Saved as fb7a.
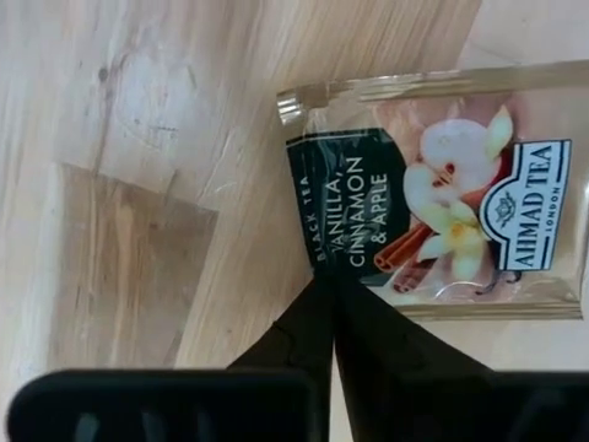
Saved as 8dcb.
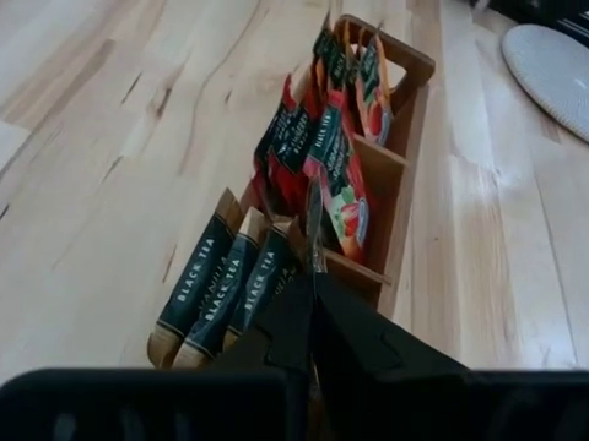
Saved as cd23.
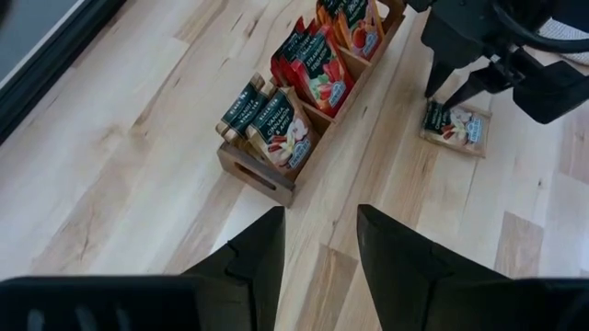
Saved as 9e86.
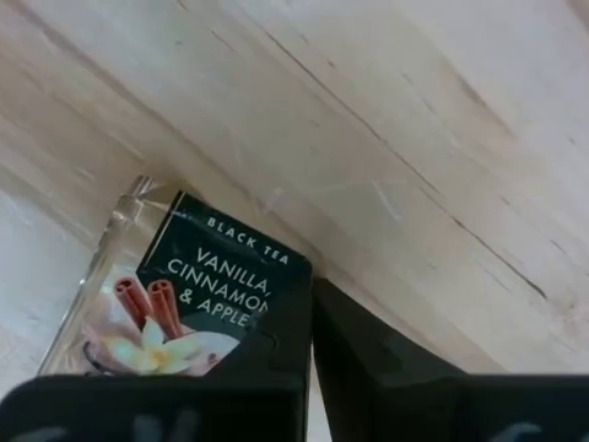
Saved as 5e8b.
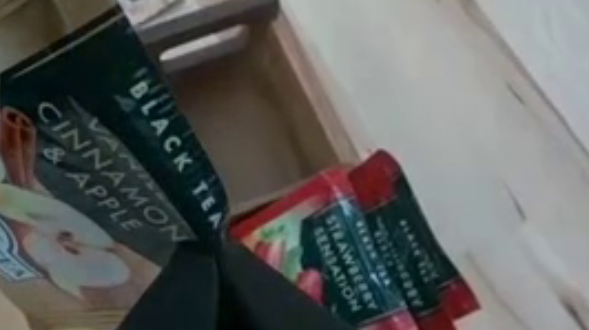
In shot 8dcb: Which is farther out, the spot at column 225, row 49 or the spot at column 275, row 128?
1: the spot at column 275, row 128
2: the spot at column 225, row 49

2

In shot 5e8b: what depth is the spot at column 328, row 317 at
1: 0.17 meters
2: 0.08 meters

2

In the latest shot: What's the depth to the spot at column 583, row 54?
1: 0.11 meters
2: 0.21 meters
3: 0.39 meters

3

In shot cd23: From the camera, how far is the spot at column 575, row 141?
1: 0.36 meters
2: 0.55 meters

1

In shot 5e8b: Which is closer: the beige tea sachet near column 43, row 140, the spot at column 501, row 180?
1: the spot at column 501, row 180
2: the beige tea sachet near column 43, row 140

2

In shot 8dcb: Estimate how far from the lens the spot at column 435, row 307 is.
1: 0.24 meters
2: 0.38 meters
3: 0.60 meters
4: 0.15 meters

1

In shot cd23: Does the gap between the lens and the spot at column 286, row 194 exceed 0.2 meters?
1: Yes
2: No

1

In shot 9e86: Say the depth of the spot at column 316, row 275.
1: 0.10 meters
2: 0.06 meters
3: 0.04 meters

1

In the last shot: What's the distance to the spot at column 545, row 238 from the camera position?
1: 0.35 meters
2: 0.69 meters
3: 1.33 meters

1

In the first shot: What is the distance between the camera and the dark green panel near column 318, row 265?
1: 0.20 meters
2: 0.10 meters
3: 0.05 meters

2

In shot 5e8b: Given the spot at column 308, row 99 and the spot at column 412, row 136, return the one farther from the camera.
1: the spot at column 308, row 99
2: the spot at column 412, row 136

2

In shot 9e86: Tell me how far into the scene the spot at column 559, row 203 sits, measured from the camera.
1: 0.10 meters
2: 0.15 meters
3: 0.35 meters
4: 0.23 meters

1

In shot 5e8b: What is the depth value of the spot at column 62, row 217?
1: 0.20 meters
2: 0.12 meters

2

